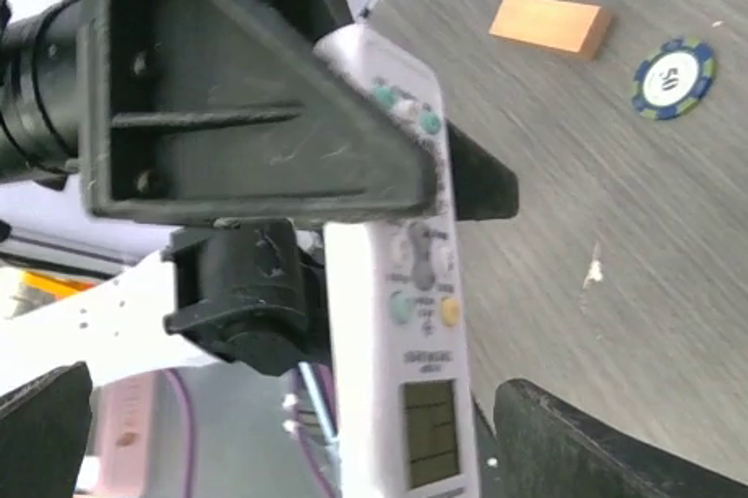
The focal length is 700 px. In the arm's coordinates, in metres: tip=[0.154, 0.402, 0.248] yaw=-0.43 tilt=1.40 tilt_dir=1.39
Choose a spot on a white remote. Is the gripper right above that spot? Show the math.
White remote: pixel (406, 414)
Spot straight below the gripper: (357, 403)
Error right in the image: about 0.005 m
Error up in the image: about -0.002 m
Image right, in the arm's axes = (cos(yaw), sin(yaw)) = (cos(-0.43), sin(-0.43)) = (0.909, -0.417)
Image up, in the arm's axes = (-sin(yaw), cos(yaw)) = (0.417, 0.909)
Move = error right * image right + error up * image up = 0.005 * (0.909, -0.417) + (-0.002) * (0.417, 0.909) = (0.004, -0.004) m
Goal = tip + move = (0.154, 0.402) + (0.004, -0.004) = (0.158, 0.398) m
Distance to move = sqrt(0.004^2 + (-0.004)^2) = 0.006 m
Lined up (within 0.02 m)? 0.006 < 0.02, so yes
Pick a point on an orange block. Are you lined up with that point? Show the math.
Orange block: pixel (558, 25)
Spot straight below the gripper: (357, 403)
Error right in the image: about -0.041 m, after correcting for the viewing angle (in raw pixels, the point is right of the landing spot)
Error up in the image: about 0.254 m
Image right, in the arm's axes = (cos(yaw), sin(yaw)) = (cos(-0.43), sin(-0.43)) = (0.909, -0.417)
Image up, in the arm's axes = (-sin(yaw), cos(yaw)) = (0.417, 0.909)
Move = error right * image right + error up * image up = -0.041 * (0.909, -0.417) + 0.254 * (0.417, 0.909) = (0.069, 0.248) m
Goal = tip + move = (0.154, 0.402) + (0.069, 0.248) = (0.223, 0.650) m
Distance to move = sqrt(0.069^2 + 0.248^2) = 0.257 m
Lined up (within 0.02 m)? 0.257 >= 0.02, so no
